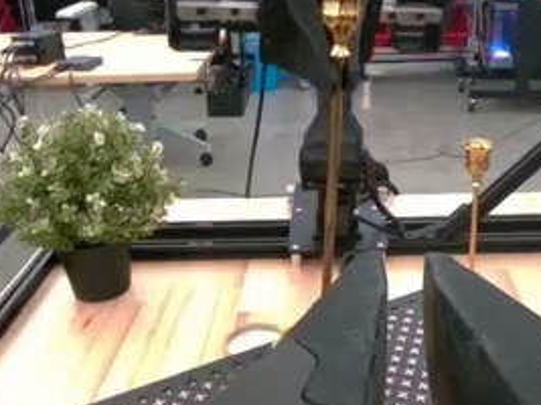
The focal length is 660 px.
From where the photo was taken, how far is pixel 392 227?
852 mm

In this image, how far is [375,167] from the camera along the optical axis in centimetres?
88.4

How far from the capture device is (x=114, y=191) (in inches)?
27.60

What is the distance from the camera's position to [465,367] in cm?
8.0

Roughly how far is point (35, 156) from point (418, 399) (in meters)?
0.47

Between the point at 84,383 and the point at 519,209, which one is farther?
the point at 519,209

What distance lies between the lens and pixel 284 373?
0.07 metres

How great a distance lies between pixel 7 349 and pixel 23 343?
0.053 ft

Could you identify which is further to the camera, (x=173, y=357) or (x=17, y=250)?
(x=17, y=250)

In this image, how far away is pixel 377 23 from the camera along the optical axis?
0.40m

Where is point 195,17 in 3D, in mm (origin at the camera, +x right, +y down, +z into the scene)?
(-44, -113, 403)

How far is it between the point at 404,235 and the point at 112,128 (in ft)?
1.25

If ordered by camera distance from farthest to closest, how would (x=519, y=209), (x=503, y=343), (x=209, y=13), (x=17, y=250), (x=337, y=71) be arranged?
(x=17, y=250) > (x=519, y=209) > (x=209, y=13) > (x=337, y=71) > (x=503, y=343)

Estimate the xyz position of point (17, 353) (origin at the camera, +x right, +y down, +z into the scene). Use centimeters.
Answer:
(-25.4, 15.2, 70.5)

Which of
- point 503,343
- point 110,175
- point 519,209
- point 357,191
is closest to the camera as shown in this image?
point 503,343

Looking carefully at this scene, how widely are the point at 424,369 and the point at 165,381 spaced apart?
0.17 meters

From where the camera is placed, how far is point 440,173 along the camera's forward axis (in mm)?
3223

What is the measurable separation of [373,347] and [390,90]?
466.3 centimetres

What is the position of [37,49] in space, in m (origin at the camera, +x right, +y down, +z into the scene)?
(-0.794, -0.531, 2.346)

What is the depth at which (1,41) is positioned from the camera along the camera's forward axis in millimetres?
2523

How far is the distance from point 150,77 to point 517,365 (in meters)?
2.25

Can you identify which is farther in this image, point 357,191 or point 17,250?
point 17,250

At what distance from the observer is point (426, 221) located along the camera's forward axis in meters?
0.87
